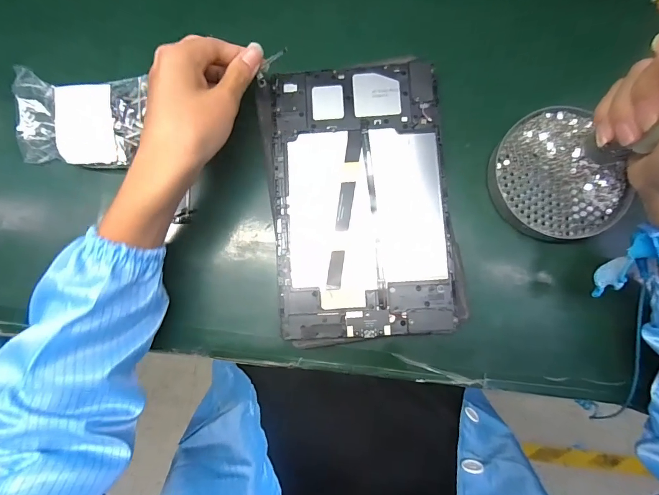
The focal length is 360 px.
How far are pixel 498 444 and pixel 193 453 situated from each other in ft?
1.089

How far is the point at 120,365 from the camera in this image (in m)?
0.269

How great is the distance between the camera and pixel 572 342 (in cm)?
31.3

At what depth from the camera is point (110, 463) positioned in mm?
260

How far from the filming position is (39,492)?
22.5cm

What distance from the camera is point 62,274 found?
0.238 m

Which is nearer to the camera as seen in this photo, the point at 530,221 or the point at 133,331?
the point at 133,331

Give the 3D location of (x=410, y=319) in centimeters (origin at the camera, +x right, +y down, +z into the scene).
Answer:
(6.8, 6.0, 30.4)

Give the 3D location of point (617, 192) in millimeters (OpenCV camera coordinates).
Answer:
(245, -47, 310)

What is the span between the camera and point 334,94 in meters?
0.332

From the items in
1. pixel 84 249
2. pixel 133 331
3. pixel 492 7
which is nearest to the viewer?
pixel 84 249

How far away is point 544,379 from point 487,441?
0.467 ft

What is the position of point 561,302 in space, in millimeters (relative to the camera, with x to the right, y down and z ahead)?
(205, 48, 322)

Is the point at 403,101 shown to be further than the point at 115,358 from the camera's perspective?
Yes

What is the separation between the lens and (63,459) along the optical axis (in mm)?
242

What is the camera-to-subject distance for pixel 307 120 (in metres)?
0.330

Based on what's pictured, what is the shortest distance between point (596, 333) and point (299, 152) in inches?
11.70

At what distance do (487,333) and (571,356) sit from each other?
7.0 cm

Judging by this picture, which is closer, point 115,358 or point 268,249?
point 115,358

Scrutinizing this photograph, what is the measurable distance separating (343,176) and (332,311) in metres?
0.118

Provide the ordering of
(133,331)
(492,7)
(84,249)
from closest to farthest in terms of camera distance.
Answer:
(84,249) < (133,331) < (492,7)

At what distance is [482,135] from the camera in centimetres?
33.8

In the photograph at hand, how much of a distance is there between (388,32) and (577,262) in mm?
300
